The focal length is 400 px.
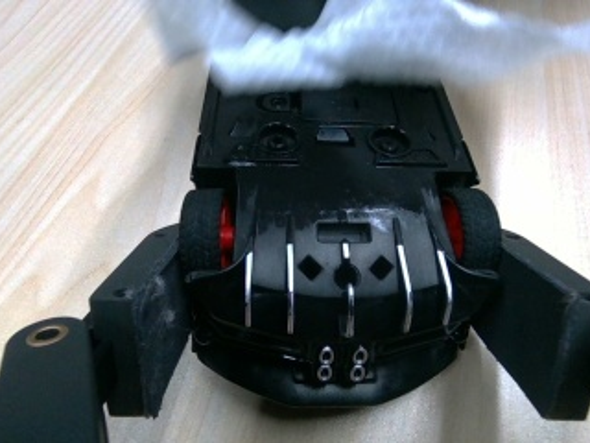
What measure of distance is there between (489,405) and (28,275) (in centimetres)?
14.0

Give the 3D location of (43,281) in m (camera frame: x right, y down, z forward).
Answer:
(-0.080, 0.019, 0.127)

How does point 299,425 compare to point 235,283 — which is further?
point 299,425

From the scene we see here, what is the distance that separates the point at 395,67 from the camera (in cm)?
9.6

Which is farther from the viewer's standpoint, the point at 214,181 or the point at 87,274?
the point at 87,274

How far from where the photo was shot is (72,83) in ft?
0.581

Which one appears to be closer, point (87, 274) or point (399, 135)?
point (399, 135)

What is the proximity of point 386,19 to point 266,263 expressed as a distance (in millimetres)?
70

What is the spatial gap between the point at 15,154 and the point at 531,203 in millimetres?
189

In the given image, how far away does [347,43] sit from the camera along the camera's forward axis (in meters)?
0.102

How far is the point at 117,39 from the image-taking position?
0.191m

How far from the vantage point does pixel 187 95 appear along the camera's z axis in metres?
0.166

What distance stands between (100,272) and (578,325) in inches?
4.87

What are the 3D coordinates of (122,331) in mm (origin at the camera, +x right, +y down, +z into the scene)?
(-27, 17, 63)

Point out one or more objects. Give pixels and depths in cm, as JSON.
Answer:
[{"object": "white wipe", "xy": [384, 37], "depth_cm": 10.2}]

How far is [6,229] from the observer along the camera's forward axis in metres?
0.139

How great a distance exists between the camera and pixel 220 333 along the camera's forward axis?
0.080m

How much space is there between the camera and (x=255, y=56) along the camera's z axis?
101 millimetres
